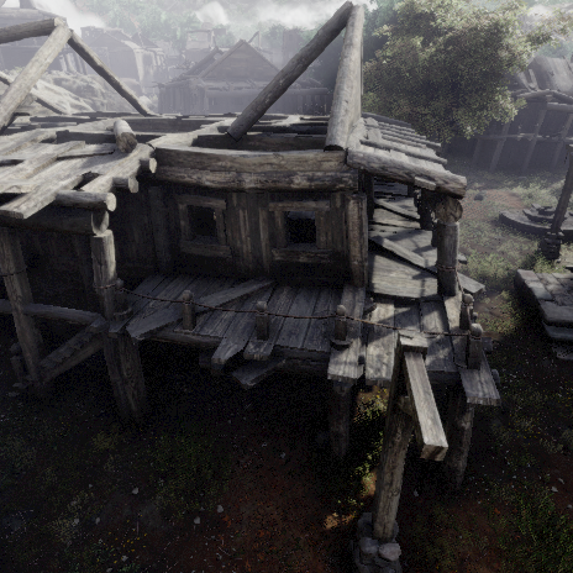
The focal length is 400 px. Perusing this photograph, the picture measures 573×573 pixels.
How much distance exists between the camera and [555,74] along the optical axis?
1235 inches

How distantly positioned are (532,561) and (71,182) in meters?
10.7

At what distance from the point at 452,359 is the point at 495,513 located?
313 centimetres

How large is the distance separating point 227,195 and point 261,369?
160 inches

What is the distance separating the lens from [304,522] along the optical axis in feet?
24.6

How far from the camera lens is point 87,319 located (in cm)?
836

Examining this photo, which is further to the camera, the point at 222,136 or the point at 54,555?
the point at 222,136

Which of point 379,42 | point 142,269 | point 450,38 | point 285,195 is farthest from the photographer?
point 379,42

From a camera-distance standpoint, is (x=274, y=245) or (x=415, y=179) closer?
(x=415, y=179)

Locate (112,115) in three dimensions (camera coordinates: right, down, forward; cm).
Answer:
(-812, -802, 1785)

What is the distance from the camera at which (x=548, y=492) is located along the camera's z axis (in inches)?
322

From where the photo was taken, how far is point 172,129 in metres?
15.0

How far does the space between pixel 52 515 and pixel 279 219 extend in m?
7.25

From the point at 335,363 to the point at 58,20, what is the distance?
13.7m

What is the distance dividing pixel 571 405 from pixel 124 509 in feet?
35.6

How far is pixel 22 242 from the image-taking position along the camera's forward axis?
1074 centimetres

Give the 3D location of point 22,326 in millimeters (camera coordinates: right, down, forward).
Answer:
(-5962, 887, 8855)

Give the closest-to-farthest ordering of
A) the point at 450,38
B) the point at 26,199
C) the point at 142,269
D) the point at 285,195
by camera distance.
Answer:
the point at 26,199 → the point at 285,195 → the point at 142,269 → the point at 450,38

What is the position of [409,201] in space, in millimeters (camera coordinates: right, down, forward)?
(4978, -3475, 16005)

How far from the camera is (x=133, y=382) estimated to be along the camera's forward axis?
29.1 ft

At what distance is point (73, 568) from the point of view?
673 centimetres

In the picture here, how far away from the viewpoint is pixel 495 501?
313 inches

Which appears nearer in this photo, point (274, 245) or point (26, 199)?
point (26, 199)
